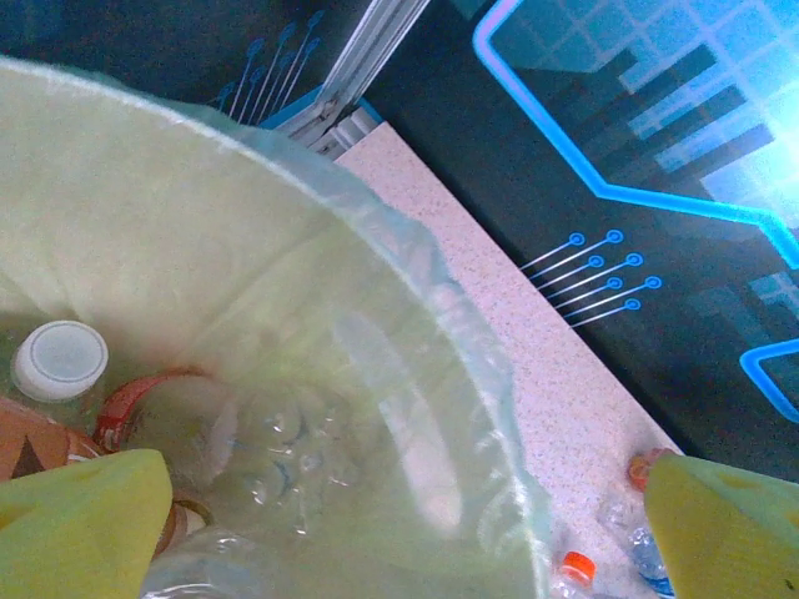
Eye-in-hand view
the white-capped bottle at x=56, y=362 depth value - 20.6 centimeters.
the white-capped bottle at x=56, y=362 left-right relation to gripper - Left.
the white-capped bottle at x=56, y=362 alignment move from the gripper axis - Left: 15.0 centimeters / down: 4.5 centimeters.
